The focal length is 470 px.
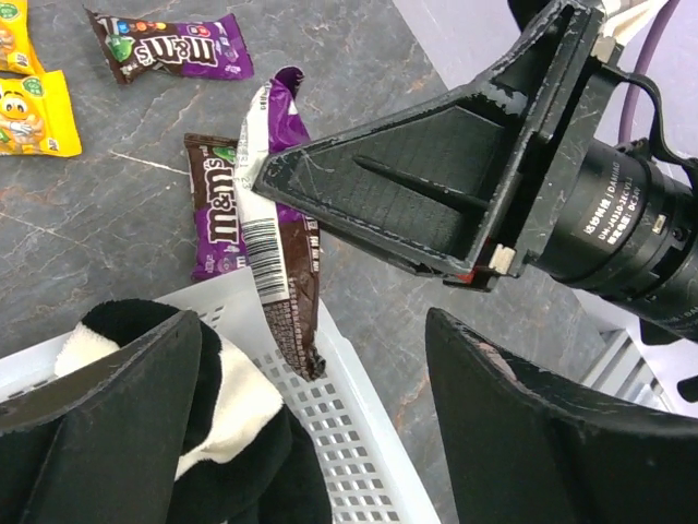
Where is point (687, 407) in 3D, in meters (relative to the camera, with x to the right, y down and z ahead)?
(0.411, 0.177, 0.597)

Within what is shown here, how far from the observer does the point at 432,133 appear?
0.169 meters

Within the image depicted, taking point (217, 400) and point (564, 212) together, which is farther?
point (217, 400)

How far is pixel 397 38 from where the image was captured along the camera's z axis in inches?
22.09

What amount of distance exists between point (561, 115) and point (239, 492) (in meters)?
0.230

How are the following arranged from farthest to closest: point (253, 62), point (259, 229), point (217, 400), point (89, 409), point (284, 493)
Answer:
point (253, 62) → point (284, 493) → point (217, 400) → point (259, 229) → point (89, 409)

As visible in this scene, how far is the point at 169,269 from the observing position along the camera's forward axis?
13.51 inches

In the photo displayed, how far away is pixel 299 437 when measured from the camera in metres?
0.289

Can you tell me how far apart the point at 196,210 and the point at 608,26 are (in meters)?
0.279

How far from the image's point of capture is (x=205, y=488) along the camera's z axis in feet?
0.771

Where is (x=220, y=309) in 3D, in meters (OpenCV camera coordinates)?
(-0.071, 0.026, 0.258)

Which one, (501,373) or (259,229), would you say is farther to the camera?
(259,229)

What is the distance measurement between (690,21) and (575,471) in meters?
0.520

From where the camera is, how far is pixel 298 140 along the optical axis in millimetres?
174

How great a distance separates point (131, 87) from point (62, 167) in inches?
3.59

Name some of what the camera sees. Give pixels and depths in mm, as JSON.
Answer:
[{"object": "desk", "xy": [12, 241], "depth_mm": 295}, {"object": "striped cloth", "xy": [208, 405], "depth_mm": 229}]

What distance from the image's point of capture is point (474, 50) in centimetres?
58.0

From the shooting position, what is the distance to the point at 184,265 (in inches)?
13.76
